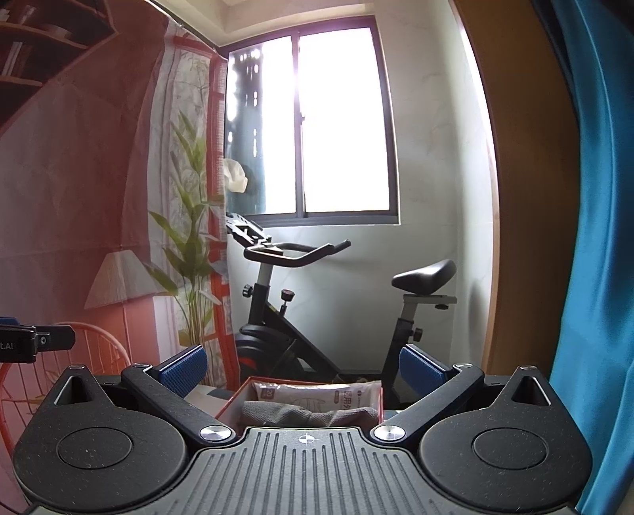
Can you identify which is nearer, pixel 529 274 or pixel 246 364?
pixel 529 274

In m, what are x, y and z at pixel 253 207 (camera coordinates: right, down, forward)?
(-0.300, -0.399, 1.662)

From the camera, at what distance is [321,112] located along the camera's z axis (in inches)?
56.41

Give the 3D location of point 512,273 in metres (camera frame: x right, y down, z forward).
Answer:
(0.525, -0.006, 0.613)

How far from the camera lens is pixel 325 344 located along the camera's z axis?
1435 mm

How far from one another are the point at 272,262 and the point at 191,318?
1.034 ft

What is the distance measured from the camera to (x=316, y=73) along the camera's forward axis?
1.400 metres

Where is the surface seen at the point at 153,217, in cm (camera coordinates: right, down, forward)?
(-40.3, -15.7, 70.3)

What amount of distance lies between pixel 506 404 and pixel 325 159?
5.101ft

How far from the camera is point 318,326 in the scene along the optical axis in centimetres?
143.4

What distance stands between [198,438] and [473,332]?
1.028 meters

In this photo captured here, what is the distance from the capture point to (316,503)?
4.2 centimetres

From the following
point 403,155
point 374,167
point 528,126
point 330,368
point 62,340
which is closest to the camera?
point 62,340

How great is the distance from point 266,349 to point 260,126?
125.3cm

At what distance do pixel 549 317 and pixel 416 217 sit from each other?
0.769 metres

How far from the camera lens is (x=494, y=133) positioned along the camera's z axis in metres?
0.572

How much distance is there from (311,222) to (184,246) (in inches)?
31.33

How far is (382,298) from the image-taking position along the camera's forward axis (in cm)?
132.1

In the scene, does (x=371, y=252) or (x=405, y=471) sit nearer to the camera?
(x=405, y=471)

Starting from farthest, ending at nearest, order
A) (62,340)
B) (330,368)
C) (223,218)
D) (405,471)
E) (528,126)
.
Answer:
(330,368) → (223,218) → (528,126) → (62,340) → (405,471)

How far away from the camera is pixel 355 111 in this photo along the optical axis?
4.541 feet

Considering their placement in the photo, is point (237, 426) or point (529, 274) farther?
point (529, 274)

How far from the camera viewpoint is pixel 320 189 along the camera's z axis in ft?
4.942
